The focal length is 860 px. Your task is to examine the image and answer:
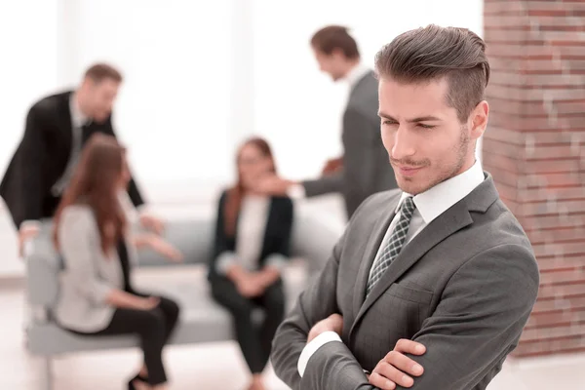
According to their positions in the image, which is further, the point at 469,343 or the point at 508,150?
the point at 508,150

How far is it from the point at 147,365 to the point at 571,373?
7.59 feet

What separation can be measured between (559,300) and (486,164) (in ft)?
2.88

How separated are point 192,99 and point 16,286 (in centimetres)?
196

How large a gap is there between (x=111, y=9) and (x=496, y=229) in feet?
17.7

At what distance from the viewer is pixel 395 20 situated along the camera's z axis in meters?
6.75

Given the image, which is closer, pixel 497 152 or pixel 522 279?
pixel 522 279

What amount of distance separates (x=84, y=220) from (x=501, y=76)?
2366 millimetres

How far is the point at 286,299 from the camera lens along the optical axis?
4590 mm

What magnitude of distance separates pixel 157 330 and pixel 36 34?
2.99m

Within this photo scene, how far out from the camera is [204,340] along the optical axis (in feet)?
14.8

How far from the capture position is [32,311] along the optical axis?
171 inches

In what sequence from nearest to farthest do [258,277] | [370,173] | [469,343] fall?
[469,343], [370,173], [258,277]

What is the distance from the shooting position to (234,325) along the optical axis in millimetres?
4496

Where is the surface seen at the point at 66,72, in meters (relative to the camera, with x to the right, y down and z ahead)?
(-1.68, -0.91, 6.43)

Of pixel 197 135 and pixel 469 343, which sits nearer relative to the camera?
pixel 469 343

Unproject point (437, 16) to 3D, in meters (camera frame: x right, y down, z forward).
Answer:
(1.13, -1.40, 6.73)

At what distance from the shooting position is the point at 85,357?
205 inches

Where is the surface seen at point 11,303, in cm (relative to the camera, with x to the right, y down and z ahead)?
(-202, 78, 619)

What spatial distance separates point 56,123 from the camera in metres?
4.79

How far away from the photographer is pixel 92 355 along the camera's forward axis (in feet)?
17.1

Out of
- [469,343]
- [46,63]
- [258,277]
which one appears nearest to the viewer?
[469,343]

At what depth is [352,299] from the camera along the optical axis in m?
1.79
